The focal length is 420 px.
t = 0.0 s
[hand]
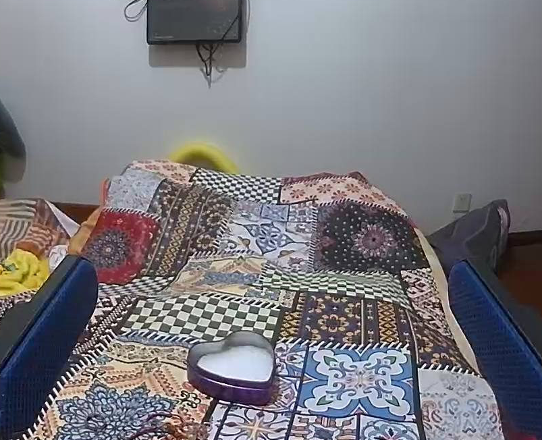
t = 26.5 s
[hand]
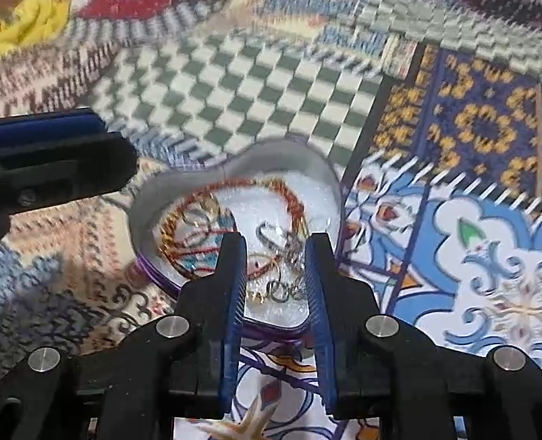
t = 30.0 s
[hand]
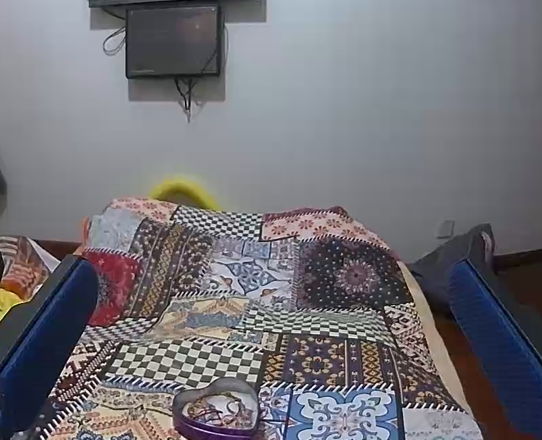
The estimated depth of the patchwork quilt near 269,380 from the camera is 21.0 inches.
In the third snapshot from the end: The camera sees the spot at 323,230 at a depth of 38.8 inches.
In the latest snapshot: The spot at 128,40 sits 58.8 inches from the camera.
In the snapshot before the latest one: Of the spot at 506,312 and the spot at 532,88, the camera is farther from the spot at 532,88.
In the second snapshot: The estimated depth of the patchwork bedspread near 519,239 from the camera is 7.8 inches.
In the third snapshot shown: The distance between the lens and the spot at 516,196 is 73.2 inches.
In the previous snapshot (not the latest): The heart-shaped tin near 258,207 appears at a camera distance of 7.8 inches.
